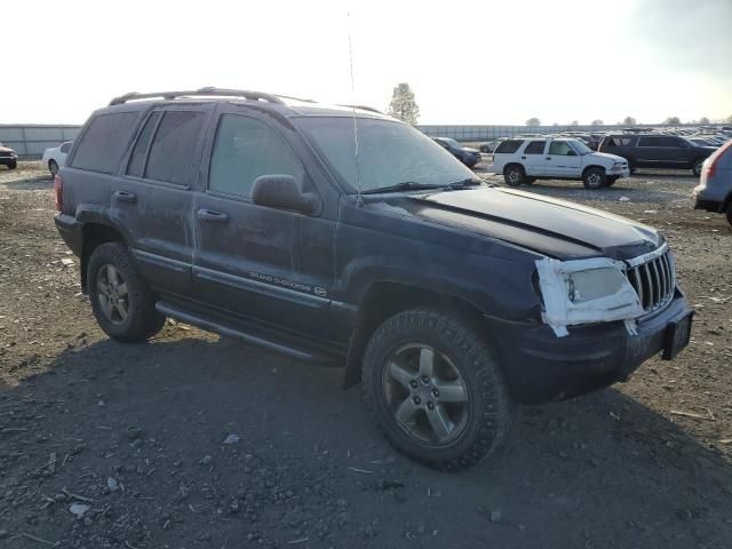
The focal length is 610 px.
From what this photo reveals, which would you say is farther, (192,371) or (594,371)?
(192,371)

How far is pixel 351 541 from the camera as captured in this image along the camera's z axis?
8.77ft

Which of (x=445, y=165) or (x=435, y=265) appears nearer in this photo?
(x=435, y=265)

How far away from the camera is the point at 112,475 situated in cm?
313

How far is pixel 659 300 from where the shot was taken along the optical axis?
3330mm

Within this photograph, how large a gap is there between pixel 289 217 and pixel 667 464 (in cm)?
250

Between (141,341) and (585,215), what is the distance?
3.53 meters

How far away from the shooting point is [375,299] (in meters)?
3.32

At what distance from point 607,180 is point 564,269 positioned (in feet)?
57.9

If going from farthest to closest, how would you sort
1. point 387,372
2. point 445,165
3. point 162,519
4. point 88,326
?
point 88,326, point 445,165, point 387,372, point 162,519

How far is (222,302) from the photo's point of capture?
13.3 ft

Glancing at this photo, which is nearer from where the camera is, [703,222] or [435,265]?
[435,265]

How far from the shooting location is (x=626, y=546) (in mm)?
2645

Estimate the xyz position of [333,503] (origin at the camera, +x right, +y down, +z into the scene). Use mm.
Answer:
(-158, 1112, 2934)

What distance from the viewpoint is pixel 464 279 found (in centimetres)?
288

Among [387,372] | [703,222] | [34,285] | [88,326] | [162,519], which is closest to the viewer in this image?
[162,519]

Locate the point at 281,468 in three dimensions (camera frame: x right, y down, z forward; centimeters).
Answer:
(-45, 103, 322)

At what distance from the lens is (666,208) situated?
13656mm

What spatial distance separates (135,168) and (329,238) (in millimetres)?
2077

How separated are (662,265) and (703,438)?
41.7 inches

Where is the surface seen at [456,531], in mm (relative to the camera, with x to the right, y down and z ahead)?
(413, 1167, 2750)

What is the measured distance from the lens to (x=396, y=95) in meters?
67.1

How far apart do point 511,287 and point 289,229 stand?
1.39 m
